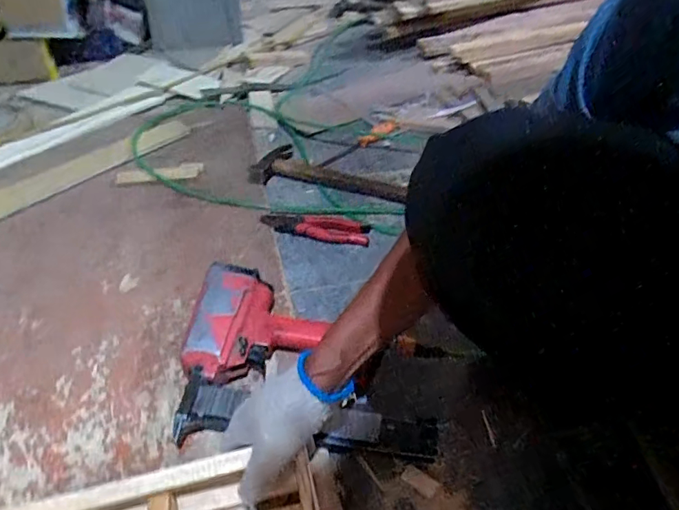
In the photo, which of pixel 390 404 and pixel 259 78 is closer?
pixel 390 404

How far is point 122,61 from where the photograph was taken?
1387mm

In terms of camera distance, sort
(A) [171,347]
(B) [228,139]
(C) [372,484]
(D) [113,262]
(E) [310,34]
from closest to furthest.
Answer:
1. (C) [372,484]
2. (A) [171,347]
3. (D) [113,262]
4. (B) [228,139]
5. (E) [310,34]

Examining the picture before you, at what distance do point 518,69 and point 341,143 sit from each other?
56.2cm

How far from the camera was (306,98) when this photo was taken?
4.095 feet

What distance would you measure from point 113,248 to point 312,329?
374mm

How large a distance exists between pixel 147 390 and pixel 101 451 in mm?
83

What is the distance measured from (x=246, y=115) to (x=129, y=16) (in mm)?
550

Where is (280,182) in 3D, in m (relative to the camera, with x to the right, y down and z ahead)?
(-0.115, -0.141, 0.950)

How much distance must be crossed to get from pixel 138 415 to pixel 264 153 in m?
0.595

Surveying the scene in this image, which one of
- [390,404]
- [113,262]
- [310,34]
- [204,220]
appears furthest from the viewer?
[310,34]

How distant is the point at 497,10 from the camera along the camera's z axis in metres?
1.539

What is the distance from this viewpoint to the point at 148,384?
2.011 ft

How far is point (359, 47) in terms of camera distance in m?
1.463

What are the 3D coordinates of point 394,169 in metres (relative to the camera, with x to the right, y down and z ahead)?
(0.113, -0.176, 1.004)

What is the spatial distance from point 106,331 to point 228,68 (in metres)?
0.872

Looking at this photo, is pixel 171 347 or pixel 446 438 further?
pixel 171 347

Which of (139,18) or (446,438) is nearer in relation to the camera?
(446,438)

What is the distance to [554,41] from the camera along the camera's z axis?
135.2cm

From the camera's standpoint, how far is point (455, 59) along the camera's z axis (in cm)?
131.1

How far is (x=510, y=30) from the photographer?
4.730 feet

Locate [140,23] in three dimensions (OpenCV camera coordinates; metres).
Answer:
(-0.576, -0.670, 1.411)

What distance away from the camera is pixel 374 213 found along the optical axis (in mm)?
889
